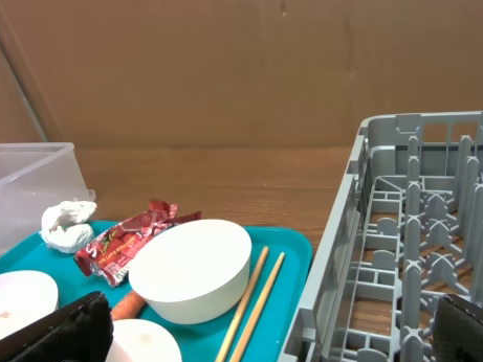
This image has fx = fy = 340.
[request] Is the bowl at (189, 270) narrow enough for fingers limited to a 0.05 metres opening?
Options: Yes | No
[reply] No
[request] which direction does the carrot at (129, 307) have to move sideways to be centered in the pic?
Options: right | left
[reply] right
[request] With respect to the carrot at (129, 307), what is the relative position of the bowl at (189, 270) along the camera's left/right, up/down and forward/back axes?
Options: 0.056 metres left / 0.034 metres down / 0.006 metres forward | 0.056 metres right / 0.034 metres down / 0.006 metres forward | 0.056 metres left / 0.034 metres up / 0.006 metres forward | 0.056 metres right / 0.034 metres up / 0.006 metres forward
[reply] 0.056 metres right / 0.034 metres up / 0.006 metres forward
